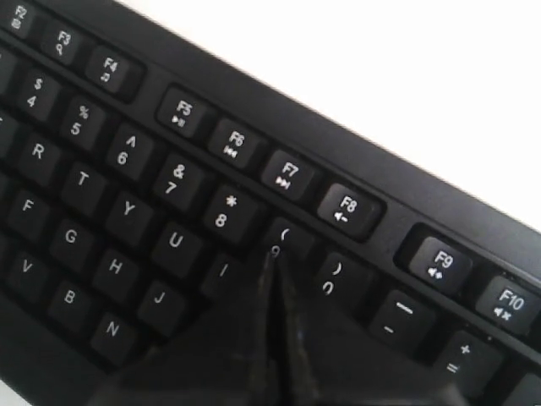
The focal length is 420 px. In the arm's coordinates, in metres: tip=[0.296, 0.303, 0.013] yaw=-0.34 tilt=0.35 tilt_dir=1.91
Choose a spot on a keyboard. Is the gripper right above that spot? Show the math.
Keyboard: at (153, 164)
Where the gripper would land: (279, 297)
Error right in the image ≈ -0.042 m
Error up in the image ≈ 0.039 m
Image right, in the arm's axes = (cos(yaw), sin(yaw)) = (cos(-0.34), sin(-0.34)) = (0.943, -0.333)
Image up, in the arm's axes = (-sin(yaw), cos(yaw)) = (0.333, 0.943)
Move = error right × image right + error up × image up = -0.042 × (0.943, -0.333) + 0.039 × (0.333, 0.943) = (-0.027, 0.051) m
Target = tip + move = (0.296, 0.303) + (-0.027, 0.051) = (0.269, 0.354) m
Distance to move = √((-0.027)² + 0.051²) = 0.058 m
Lined up (within 0.02 m)? 0.058 ≥ 0.02, so no
